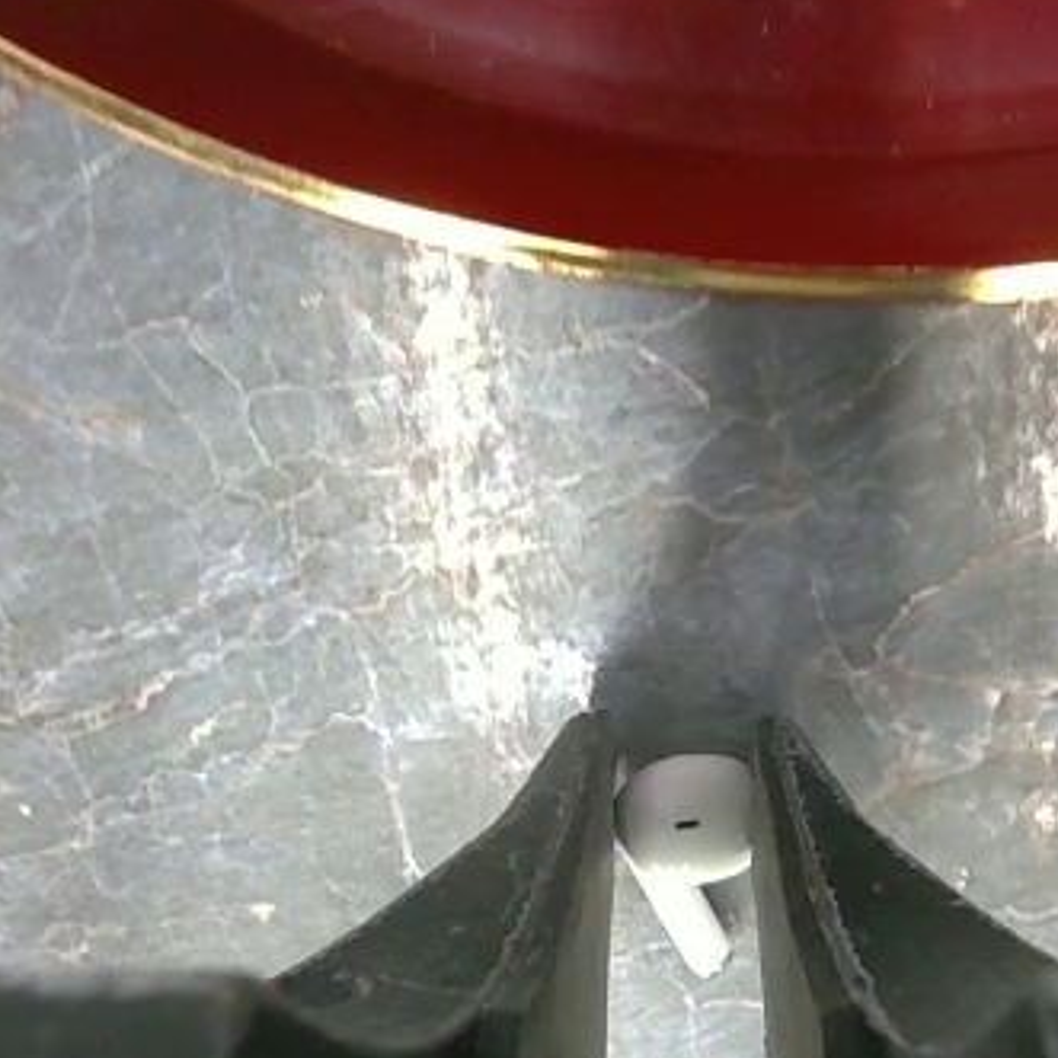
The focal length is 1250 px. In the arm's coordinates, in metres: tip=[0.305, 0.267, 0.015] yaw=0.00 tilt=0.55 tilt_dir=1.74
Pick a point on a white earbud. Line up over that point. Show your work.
White earbud: at (685, 810)
Where the gripper would land: (687, 744)
Offset right in the picture ≈ 0.000 m
Offset up in the picture ≈ -0.007 m
Picture right, in the arm's axes = (cos(yaw), sin(yaw)) = (cos(0.00), sin(0.00)) = (1.000, 0.000)
Picture up, in the arm's axes = (-sin(yaw), cos(yaw)) = (0.000, 1.000)
Move = offset right × picture right + offset up × picture up = 0.000 × (1.000, 0.000) + (-0.007) × (0.000, 1.000) = (0.000, -0.007) m
Goal = tip + move = (0.305, 0.267) + (0.000, -0.007) = (0.305, 0.260) m
Length of the move = √(0.000² + (-0.007)²) = 0.007 m
Lined up before moving (within 0.02 m)? 0.007 < 0.02, so yes
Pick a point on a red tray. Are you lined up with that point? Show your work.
Red tray: at (982, 49)
Where the gripper would land: (687, 744)
Offset right in the picture ≈ 0.029 m
Offset up in the picture ≈ 0.077 m
Picture right, in the arm's axes = (cos(yaw), sin(yaw)) = (cos(0.00), sin(0.00)) = (1.000, 0.000)
Picture up, in the arm's axes = (-sin(yaw), cos(yaw)) = (0.000, 1.000)
Move = offset right × picture right + offset up × picture up = 0.029 × (1.000, 0.000) + 0.077 × (0.000, 1.000) = (0.029, 0.077) m
Goal = tip + move = (0.305, 0.267) + (0.029, 0.077) = (0.334, 0.344) m
Length of the move = √(0.029² + 0.077²) = 0.082 m
Lined up (within 0.02 m)? 0.082 ≥ 0.02, so no
